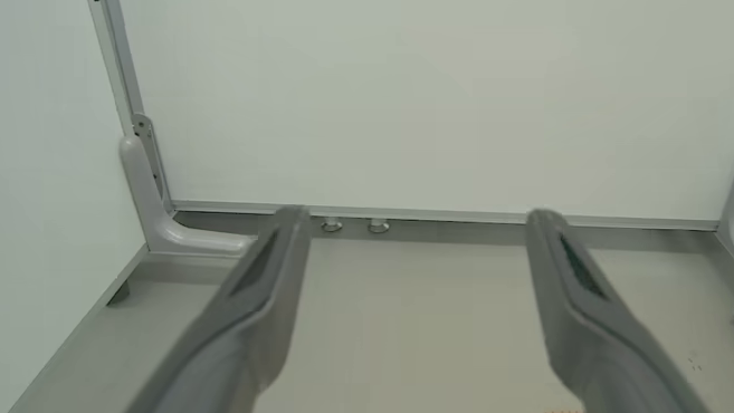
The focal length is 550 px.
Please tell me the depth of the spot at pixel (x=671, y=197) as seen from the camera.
86.3 centimetres
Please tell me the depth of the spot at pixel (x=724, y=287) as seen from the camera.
84.1 centimetres
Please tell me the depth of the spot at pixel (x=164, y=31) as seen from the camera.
80.9 centimetres
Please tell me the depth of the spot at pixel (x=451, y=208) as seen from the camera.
91.6 centimetres
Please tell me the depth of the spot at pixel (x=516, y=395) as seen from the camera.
69.5 centimetres
